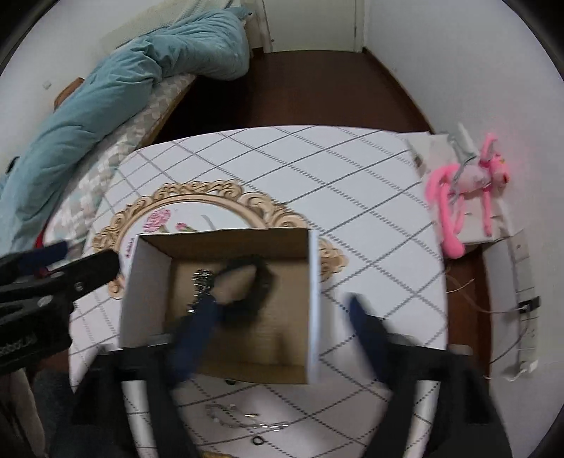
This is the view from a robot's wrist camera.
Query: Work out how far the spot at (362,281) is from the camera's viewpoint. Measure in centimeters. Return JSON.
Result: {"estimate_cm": 21.9}
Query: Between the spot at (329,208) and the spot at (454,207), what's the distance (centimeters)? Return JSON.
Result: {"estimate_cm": 53.7}
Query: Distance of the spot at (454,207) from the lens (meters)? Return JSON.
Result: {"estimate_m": 0.504}
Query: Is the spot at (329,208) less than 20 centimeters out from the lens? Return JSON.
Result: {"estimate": false}
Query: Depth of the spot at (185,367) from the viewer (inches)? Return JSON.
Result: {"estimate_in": 2.8}
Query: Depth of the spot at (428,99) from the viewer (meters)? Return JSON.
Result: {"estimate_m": 0.742}
